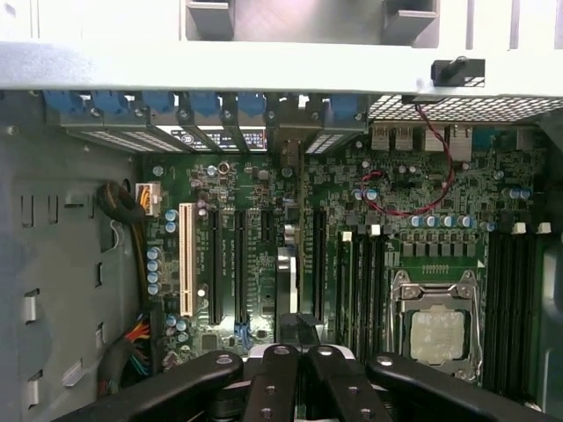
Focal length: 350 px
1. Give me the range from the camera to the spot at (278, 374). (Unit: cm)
9.1
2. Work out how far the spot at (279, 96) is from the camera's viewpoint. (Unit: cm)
15.8
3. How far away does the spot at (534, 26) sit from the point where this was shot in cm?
29.3
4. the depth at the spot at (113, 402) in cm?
7.9
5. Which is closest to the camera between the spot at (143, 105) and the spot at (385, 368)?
spot at (385, 368)
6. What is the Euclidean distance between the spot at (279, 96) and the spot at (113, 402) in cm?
13.1
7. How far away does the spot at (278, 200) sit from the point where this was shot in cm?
27.2
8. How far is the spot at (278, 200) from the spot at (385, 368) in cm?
18.7
